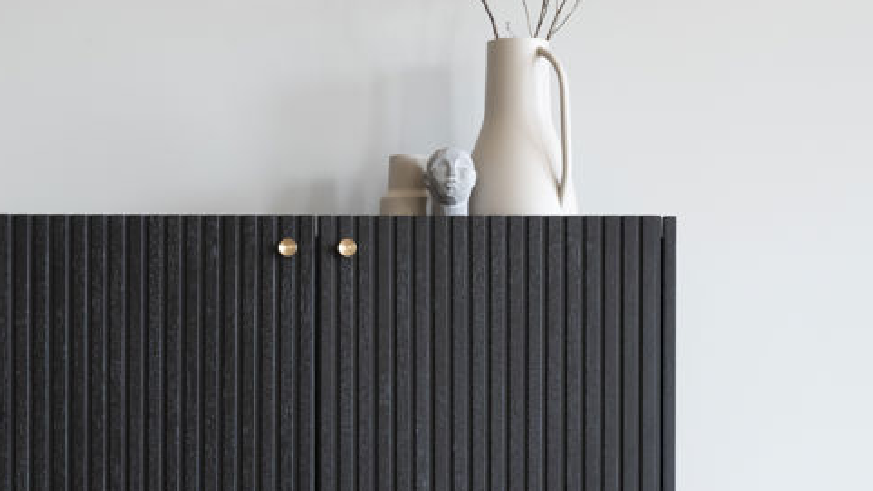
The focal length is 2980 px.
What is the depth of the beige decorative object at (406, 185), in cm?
437.5
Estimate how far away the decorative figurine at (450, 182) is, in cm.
429.3
